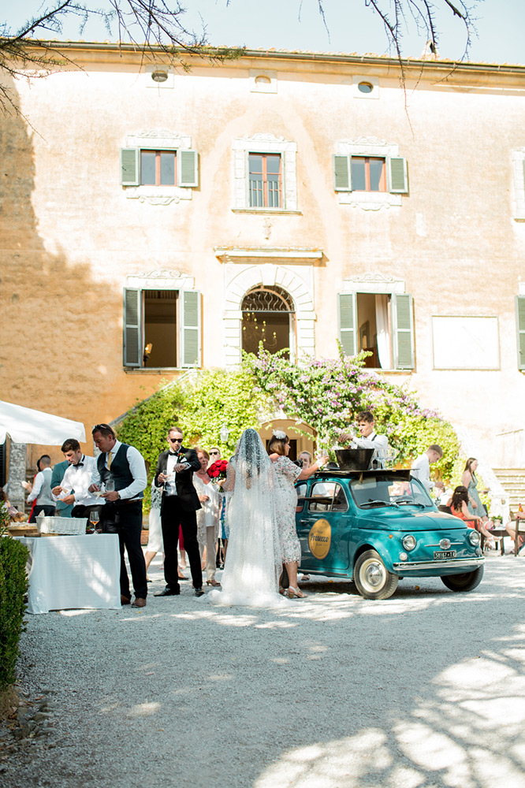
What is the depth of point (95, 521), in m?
8.523
